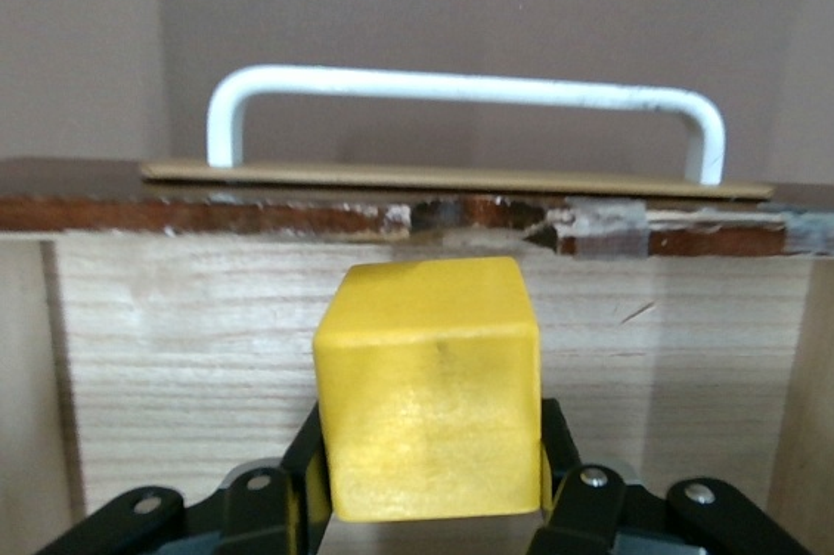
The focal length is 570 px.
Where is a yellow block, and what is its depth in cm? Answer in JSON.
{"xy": [428, 368], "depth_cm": 12.5}
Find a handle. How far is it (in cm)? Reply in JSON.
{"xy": [247, 81], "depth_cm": 17.0}
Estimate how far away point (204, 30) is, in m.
0.299
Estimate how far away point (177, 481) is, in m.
0.231
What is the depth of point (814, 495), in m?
0.239
